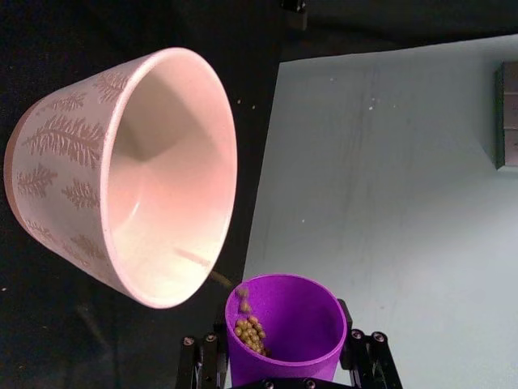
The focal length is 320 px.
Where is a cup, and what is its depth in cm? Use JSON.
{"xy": [285, 320], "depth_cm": 16.4}
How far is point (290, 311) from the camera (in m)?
0.163
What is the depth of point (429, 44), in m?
0.766
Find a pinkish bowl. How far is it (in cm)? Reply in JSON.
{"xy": [57, 155], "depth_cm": 12.8}
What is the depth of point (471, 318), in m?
0.670
